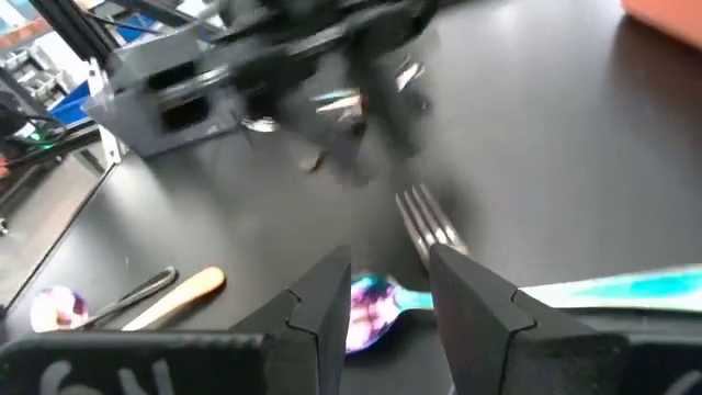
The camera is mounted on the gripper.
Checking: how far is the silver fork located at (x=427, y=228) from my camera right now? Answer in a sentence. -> The camera is separated from the silver fork located at (x=427, y=228) by 0.230 meters.
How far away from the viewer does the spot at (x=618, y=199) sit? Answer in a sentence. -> In camera coordinates, the spot at (x=618, y=199) has a depth of 0.199 meters.
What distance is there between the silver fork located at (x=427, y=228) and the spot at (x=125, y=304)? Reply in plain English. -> Straight-line distance, the silver fork located at (x=427, y=228) to the spot at (x=125, y=304): 0.232 meters.
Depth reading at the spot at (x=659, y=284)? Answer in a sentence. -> In this image, the depth of the spot at (x=659, y=284) is roughly 0.154 meters.
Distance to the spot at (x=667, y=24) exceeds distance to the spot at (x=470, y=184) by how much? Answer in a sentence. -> Along the optical axis, the spot at (x=667, y=24) is offset behind the spot at (x=470, y=184) by 0.039 meters.
